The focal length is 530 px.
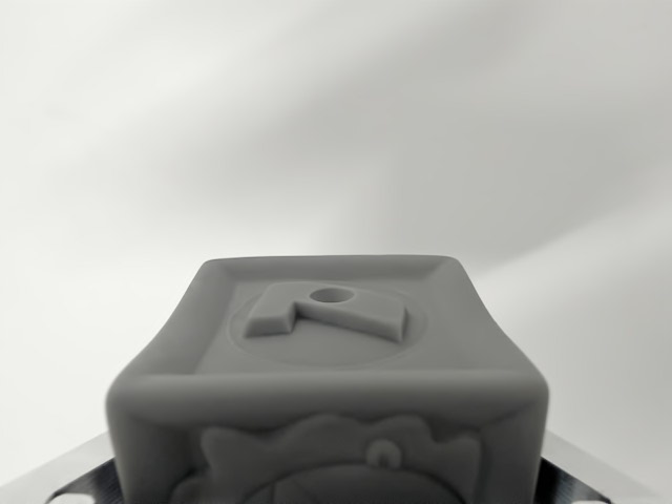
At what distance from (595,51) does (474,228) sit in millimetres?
70

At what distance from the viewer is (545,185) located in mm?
192

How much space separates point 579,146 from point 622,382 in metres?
0.098

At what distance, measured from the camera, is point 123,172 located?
19.2 cm

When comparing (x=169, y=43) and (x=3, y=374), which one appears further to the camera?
(x=3, y=374)

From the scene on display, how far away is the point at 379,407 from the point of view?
6.9cm

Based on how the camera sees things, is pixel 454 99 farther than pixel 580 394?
No

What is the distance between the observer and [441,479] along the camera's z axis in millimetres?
75

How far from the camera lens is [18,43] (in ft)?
0.589

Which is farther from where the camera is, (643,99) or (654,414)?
(654,414)

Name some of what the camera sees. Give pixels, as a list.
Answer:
- grey cube (336, 345)

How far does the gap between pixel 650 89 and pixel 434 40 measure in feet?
0.248

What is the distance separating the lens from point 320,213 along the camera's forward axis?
0.642 ft

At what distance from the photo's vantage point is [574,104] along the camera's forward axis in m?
0.184

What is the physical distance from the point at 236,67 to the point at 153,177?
1.95 inches

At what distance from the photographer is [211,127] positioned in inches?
7.36

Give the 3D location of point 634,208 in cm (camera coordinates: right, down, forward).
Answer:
(10.5, -1.6, 19.4)

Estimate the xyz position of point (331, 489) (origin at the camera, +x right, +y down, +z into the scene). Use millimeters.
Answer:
(-2, 32, 73)
